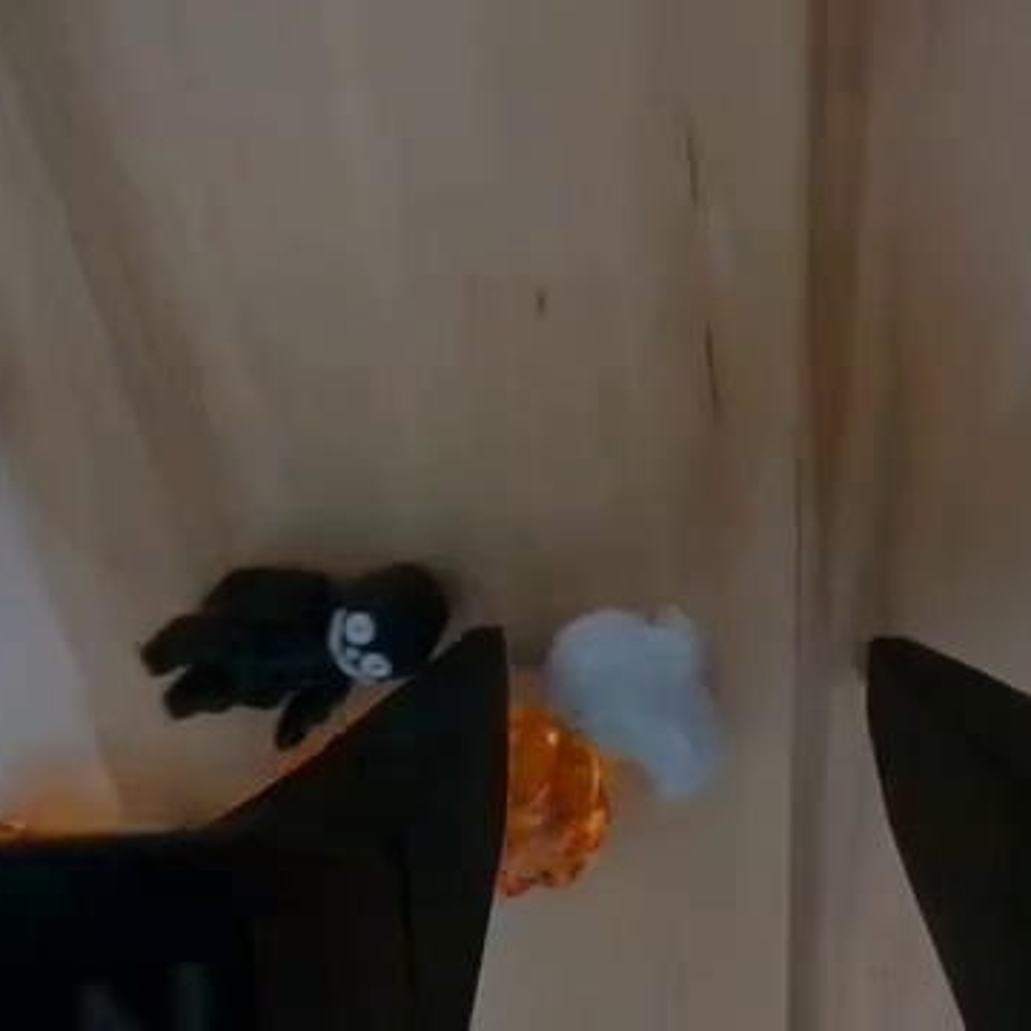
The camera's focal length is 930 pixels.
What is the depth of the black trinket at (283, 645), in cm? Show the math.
True size ≈ 3.4 cm
Endpoints: (169, 714), (419, 564)
Size in the image = √((419 − 169)² + (714 − 564)²) = 292 px
Distance from the camera = focal length × true size / size in the image = 930 × 3.4 / 292 = 10.8 cm
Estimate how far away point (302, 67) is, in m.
0.089
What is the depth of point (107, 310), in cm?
9.9
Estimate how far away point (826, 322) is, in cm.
9.6
